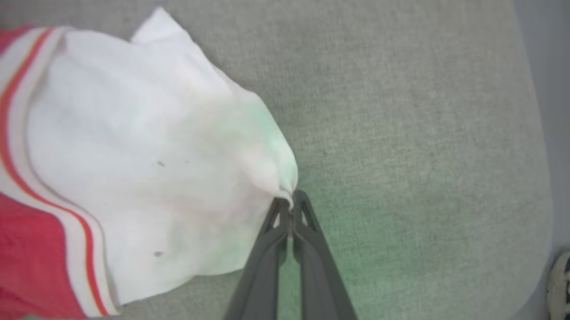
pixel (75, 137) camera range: 9.8 centimeters
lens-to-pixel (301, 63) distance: 11.5 centimeters
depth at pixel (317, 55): 11.5 centimeters
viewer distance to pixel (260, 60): 11.3 centimeters
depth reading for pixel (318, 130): 11.9 centimeters
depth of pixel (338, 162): 12.1 centimeters
